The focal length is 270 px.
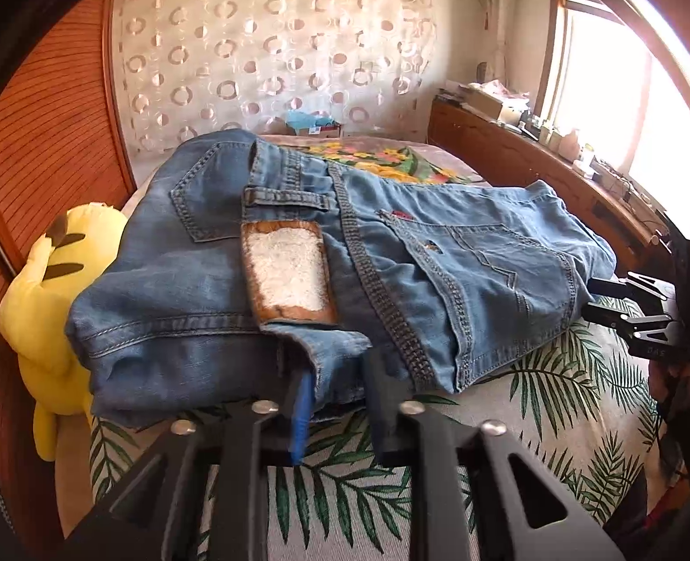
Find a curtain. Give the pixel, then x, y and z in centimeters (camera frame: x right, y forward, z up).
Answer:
(266, 65), at (-47.6, 125.3, 135.3)

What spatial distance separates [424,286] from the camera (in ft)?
0.49

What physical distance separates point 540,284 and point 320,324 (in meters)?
0.17

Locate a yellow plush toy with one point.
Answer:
(46, 297)

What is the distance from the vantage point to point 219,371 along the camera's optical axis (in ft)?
0.34

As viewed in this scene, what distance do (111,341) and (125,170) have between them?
1.05 meters

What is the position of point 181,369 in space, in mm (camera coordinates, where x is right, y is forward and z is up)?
(-72, 100, -39)

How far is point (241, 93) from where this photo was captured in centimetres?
133.3

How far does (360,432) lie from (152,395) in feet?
0.36

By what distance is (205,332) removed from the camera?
0.11 m

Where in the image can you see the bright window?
(609,91)

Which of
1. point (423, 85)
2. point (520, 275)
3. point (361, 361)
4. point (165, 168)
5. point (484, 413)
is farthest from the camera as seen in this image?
point (423, 85)

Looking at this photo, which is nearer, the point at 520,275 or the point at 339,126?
the point at 520,275

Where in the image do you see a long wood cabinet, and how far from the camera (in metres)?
(521, 157), 1.191 metres

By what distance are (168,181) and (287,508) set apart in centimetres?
25.6

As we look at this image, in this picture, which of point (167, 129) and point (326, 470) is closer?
point (326, 470)

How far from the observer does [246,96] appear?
4.473 feet

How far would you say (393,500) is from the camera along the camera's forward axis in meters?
0.11

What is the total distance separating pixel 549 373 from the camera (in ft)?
0.55

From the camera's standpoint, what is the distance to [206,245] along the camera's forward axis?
157 mm

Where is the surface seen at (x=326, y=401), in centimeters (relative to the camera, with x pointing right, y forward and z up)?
(-0.8, 10.6, -5.1)
